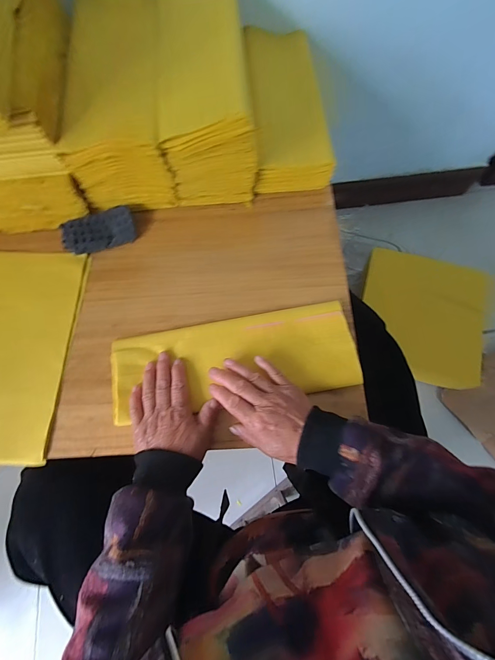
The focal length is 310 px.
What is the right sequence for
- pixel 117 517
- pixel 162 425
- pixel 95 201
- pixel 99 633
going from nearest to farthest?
pixel 99 633 < pixel 117 517 < pixel 162 425 < pixel 95 201

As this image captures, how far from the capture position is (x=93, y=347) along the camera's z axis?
17.00 inches

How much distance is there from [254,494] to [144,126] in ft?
2.590

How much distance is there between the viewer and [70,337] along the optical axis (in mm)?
438

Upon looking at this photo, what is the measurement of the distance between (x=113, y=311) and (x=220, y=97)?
1.044ft

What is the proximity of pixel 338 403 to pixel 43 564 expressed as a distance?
15.55 inches

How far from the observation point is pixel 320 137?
470 millimetres

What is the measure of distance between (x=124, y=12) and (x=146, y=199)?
0.277 m

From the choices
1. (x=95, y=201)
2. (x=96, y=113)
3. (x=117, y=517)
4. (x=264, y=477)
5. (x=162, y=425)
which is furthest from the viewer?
(x=264, y=477)

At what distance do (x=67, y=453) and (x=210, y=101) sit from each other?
48.2 centimetres

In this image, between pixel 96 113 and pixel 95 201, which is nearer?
pixel 96 113

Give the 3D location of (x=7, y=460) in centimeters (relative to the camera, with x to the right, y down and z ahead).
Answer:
(-29.6, 16.1, 38.0)

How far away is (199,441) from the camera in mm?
362

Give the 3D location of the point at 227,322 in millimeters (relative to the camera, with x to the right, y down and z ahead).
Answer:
(-29, -10, 438)

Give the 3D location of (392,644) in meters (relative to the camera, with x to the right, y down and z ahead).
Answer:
(0.081, 0.175, 0.172)

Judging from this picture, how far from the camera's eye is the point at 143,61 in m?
0.431

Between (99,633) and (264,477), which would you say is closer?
(99,633)

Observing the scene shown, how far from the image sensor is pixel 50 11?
419 millimetres

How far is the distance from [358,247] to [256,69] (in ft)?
1.990

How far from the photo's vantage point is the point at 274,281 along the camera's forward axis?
0.457 meters

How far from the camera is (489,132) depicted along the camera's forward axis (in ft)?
2.777

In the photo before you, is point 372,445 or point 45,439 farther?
point 45,439

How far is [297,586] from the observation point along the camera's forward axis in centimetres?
25.3
